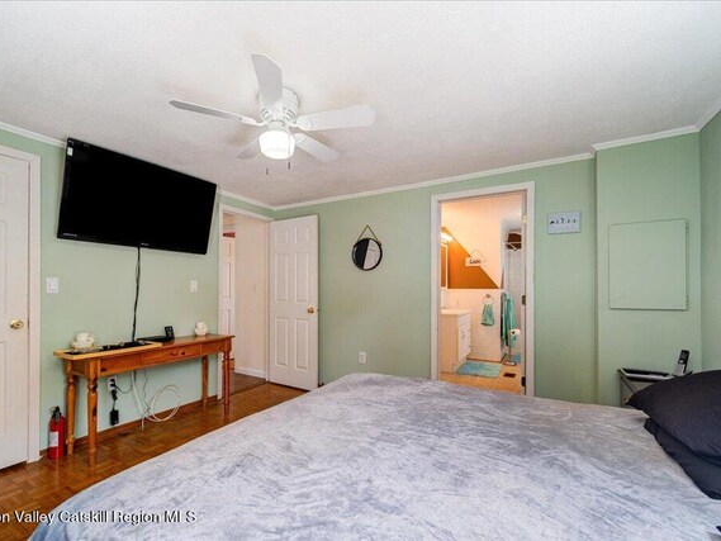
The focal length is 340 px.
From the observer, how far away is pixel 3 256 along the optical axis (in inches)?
89.1

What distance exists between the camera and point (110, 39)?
148 cm

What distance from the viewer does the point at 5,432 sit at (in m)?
2.26

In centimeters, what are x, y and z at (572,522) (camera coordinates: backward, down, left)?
(-86, 63, -53)

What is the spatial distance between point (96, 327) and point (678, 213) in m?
4.47

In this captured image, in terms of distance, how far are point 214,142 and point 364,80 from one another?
53.3 inches

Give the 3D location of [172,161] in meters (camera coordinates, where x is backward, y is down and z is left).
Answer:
(-2.94, -0.94, 1.62)

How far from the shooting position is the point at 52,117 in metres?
2.17

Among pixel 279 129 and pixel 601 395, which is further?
pixel 601 395

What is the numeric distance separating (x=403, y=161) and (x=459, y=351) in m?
3.08

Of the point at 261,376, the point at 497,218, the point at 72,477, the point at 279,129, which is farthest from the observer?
the point at 497,218

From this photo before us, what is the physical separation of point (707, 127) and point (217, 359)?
453 centimetres

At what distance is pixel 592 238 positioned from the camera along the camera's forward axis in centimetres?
279

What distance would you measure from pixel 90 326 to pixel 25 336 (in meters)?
0.40

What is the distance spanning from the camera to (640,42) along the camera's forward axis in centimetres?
151

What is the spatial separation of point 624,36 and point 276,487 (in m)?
2.18

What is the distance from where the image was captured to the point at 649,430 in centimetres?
137

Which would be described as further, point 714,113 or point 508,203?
point 508,203

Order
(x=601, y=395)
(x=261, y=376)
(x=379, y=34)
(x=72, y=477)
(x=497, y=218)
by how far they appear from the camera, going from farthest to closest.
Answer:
1. (x=497, y=218)
2. (x=261, y=376)
3. (x=601, y=395)
4. (x=72, y=477)
5. (x=379, y=34)

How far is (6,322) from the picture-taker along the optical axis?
2.27 meters

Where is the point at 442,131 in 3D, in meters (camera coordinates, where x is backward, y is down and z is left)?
(-2.36, -0.96, -0.57)

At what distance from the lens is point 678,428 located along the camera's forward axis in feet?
3.70
